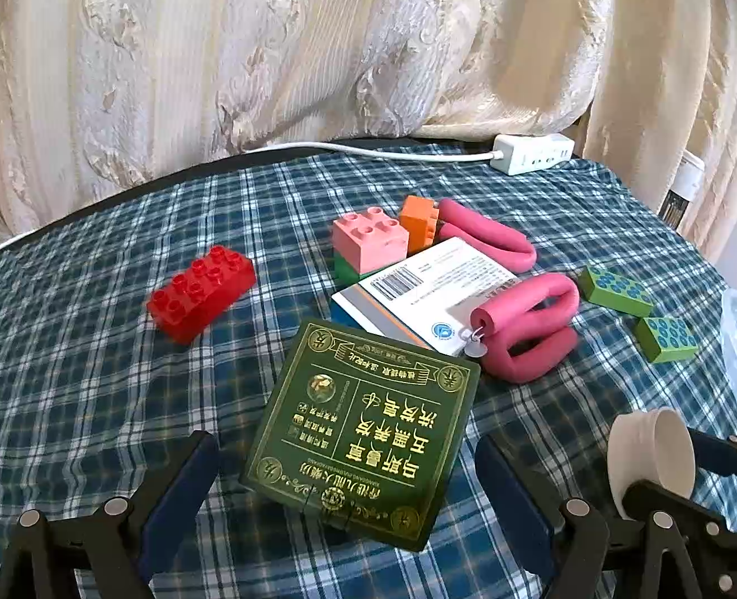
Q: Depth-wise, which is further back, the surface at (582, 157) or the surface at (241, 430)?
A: the surface at (582, 157)
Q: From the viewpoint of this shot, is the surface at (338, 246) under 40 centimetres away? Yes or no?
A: yes
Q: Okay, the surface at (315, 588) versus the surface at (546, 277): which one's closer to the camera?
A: the surface at (315, 588)
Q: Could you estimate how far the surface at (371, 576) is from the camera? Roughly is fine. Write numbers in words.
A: ten centimetres
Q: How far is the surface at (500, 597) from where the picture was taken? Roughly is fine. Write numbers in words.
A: nine centimetres
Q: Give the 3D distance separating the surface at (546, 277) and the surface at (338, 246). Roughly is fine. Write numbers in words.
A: twelve centimetres
